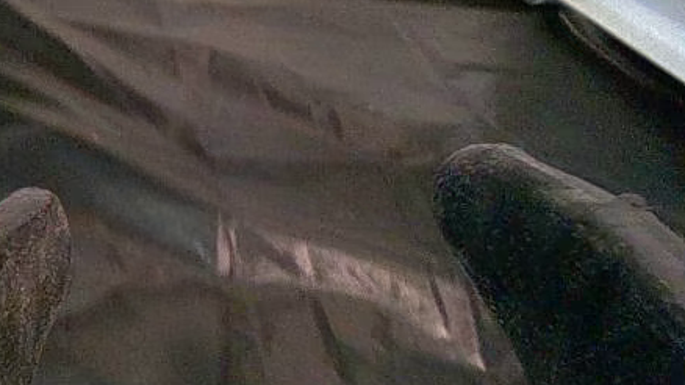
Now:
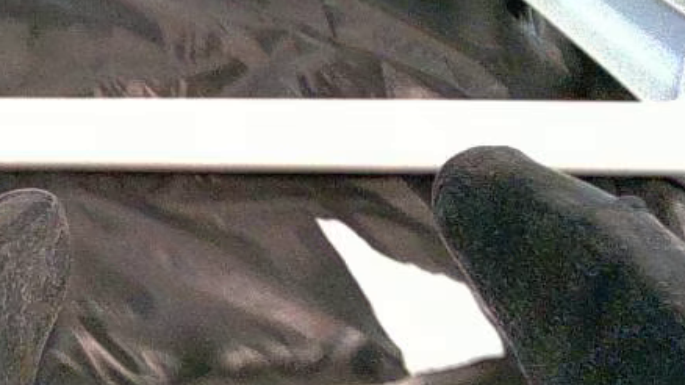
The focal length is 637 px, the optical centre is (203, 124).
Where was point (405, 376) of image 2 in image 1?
out of view
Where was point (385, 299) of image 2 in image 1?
out of view
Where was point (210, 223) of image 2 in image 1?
out of view
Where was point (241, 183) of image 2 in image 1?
out of view
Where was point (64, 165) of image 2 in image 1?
out of view
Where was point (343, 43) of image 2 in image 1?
hidden
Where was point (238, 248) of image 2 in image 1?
out of view
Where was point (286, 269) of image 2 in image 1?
out of view
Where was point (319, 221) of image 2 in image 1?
out of view
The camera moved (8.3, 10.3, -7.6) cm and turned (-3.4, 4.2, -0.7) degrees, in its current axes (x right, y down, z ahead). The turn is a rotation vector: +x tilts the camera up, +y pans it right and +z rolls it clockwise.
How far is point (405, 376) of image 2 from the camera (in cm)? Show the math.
Match in image 1: out of view, so can't triangulate
Depth by eye ≈ 23.8 cm
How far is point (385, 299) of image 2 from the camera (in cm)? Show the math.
Match in image 1: out of view, so can't triangulate
Depth by eye ≈ 24.6 cm
